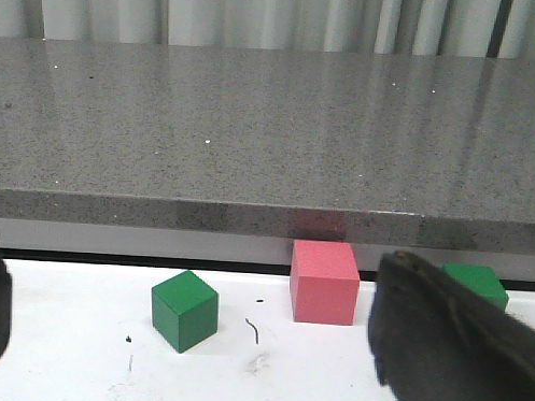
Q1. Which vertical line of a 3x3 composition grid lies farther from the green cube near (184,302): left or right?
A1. right

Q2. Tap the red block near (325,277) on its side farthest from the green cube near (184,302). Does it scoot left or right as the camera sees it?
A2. left

